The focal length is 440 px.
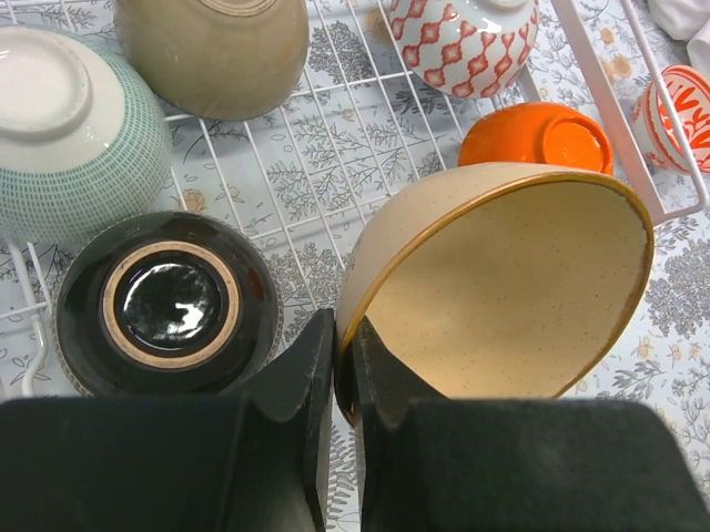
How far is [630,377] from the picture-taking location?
408mm

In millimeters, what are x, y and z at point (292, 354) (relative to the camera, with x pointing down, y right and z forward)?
(20, -13, 104)

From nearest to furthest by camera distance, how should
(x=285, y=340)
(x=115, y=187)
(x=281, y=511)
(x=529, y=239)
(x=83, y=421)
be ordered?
(x=83, y=421), (x=281, y=511), (x=529, y=239), (x=115, y=187), (x=285, y=340)

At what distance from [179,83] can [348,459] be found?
0.847 feet

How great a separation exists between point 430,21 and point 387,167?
108 mm

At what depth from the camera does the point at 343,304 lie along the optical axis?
0.410 ft

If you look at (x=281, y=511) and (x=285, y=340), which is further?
(x=285, y=340)

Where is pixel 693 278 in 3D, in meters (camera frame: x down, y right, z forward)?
(0.010, 0.378, 0.468)

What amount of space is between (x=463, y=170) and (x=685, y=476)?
0.116 metres

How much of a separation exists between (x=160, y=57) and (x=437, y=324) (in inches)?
7.73

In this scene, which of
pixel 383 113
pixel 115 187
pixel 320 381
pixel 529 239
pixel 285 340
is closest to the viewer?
pixel 320 381

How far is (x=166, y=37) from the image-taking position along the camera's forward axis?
21.8cm

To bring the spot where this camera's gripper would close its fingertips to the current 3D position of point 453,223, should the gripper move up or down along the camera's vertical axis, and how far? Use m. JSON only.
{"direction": "up", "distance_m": 0.035}

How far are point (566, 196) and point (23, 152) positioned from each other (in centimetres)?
21.4

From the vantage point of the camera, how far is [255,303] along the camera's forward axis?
200 millimetres

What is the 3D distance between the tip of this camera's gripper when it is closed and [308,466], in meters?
0.069

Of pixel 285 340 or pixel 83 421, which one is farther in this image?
pixel 285 340

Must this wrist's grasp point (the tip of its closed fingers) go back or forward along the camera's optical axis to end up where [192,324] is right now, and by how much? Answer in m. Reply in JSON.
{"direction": "forward", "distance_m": 0.031}

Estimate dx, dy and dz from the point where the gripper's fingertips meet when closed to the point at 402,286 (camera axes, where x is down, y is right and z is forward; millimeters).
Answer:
(-11, 24, 27)

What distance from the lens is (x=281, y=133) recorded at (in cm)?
32.7

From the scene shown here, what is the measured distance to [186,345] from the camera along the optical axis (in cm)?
17.8

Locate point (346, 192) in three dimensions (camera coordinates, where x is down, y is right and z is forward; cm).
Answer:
(-6.0, 0.0, 33.7)

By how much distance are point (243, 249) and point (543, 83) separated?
15.18 inches

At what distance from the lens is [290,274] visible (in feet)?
1.014

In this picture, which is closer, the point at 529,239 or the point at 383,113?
the point at 529,239

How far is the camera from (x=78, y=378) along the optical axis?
0.605 feet

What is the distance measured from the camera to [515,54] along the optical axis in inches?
12.13
